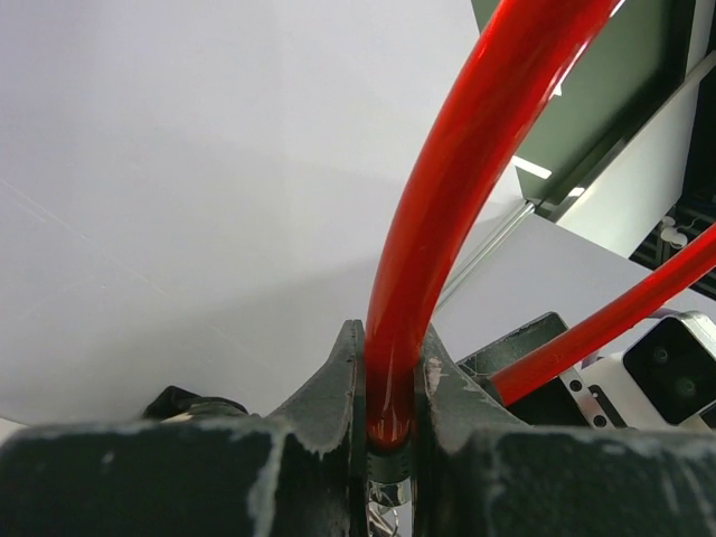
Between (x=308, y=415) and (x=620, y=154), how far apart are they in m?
1.829

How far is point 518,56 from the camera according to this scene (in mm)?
68

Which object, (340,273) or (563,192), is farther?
(563,192)

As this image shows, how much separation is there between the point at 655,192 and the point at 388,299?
2343 millimetres

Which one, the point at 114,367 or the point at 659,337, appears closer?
the point at 659,337

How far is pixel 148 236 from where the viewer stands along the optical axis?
0.689 m

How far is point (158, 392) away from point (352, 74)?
0.600 meters

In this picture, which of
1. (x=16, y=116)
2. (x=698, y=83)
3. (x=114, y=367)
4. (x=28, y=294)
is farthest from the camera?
(x=698, y=83)

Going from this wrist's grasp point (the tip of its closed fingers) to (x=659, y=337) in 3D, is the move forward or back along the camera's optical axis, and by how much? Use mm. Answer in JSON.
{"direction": "forward", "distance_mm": 88}

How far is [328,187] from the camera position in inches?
32.77

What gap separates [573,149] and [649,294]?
1569mm

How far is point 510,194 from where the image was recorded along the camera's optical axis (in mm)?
1147

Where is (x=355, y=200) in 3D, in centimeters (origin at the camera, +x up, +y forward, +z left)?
(12.3, 88.3, 0.3)

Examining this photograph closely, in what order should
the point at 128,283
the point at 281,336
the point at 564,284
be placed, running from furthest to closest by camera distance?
1. the point at 564,284
2. the point at 281,336
3. the point at 128,283

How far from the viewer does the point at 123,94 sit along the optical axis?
1.935 feet

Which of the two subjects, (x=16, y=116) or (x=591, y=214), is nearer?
(x=16, y=116)

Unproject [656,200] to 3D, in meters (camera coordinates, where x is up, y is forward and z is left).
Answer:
(0.308, 2.075, -1.353)

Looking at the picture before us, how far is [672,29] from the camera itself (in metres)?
1.539

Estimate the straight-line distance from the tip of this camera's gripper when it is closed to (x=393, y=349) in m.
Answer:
0.043

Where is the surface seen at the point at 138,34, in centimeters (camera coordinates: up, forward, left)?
(26.6, 56.9, 24.8)

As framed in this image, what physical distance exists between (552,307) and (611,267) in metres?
0.161

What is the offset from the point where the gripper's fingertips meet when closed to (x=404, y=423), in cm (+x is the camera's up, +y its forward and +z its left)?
(-2.0, -2.9, -0.1)

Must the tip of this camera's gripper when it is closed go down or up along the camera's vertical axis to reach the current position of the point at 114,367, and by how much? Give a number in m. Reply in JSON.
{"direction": "down", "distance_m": 0.129}

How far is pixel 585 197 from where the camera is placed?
1589 millimetres

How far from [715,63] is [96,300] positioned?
82.08 inches

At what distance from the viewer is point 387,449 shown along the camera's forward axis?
0.123m

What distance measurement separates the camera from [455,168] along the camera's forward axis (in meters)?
0.080
